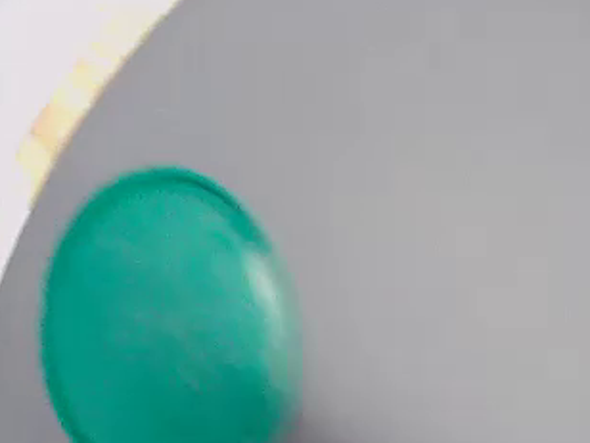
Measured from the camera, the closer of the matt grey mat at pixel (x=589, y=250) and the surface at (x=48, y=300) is the matt grey mat at pixel (x=589, y=250).
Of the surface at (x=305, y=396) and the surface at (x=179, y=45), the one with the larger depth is the surface at (x=179, y=45).
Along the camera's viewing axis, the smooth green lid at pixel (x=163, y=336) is 0.135 meters out.
